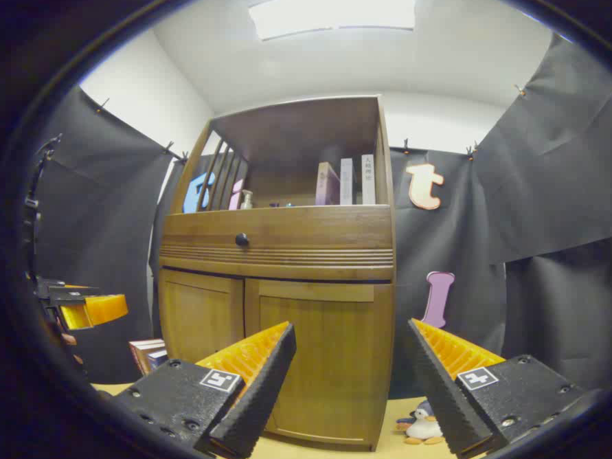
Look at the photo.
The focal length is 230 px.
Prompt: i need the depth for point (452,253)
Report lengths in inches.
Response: Estimated at 32.9 inches.

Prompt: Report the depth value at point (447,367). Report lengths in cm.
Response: I'd estimate 6.7 centimeters.

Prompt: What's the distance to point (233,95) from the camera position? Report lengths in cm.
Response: It's 205.7 centimeters away.

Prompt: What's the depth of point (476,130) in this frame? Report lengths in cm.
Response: Maybe 124.8 centimeters.

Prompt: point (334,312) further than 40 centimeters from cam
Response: No

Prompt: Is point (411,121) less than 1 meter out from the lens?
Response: No

